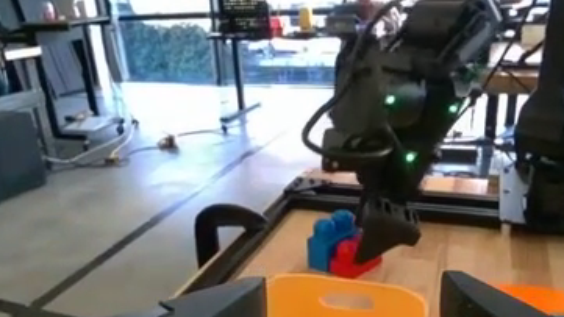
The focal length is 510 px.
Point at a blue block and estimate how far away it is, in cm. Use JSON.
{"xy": [333, 228], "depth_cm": 60.4}
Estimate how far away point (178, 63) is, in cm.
452.0
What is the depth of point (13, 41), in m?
3.463
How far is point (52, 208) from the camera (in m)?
2.997
